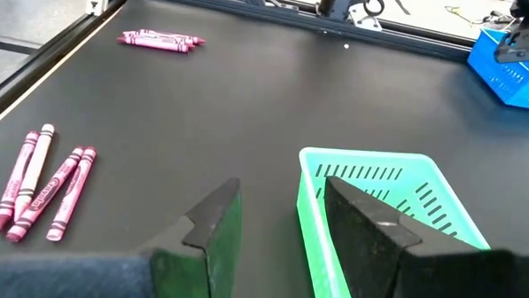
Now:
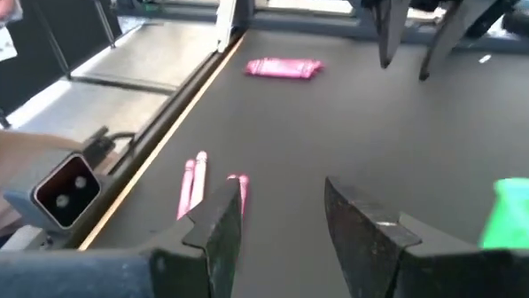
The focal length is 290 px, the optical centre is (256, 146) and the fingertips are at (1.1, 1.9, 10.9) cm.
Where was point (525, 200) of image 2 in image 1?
[319, 165]
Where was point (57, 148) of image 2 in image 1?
out of view
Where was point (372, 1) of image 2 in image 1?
out of view
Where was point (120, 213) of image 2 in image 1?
out of view
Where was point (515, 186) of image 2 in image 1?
[312, 153]
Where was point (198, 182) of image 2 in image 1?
[38, 155]
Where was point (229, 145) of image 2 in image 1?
[84, 118]
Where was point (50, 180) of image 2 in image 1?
out of view
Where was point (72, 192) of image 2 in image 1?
out of view
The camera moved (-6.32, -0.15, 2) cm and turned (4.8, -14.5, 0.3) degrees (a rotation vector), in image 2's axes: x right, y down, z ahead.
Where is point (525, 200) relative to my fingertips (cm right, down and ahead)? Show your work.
Same point in image 1: (319, 165)
Lens distortion: small
Corrected for the turn = (319, 165) rotated by (-4.8, 14.5, -0.3) degrees = (404, 192)
Parallax in x = 404 - 525 = -121 px
Pixels from centre = 404 - 256 = 148 px
Depth = (focal length · move right - pixels from centre · move ahead) / parallax = (290 · (-6.32) - 148 · 2) / (-121) = (-1832.8 - 296) / (-121) = -2128.8 / (-121) = 17.6 cm
Right of the camera ≈ 16.5 cm
Down from the camera ≈ 3.3 cm
Offset = (right, down, depth) - fingertips = (16.5, 3.3, 17.6) - (1.1, 1.9, 10.9) = (15.4, 1.4, 6.7) cm
If I closed now, would that point be between the fingertips? no
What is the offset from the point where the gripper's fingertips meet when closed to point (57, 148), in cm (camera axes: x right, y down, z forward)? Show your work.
Same point in image 1: out of view, so can't triangulate
Depth by eye ≈ 20.6 cm
Right of the camera ≈ -14.4 cm
Down from the camera ≈ 0.1 cm
Offset = (right, down, depth) - fingertips = (-14.4, 0.1, 20.6) - (1.1, 1.9, 10.9) = (-15.5, -1.8, 9.7) cm
If I closed now, would that point be between the fingertips? no
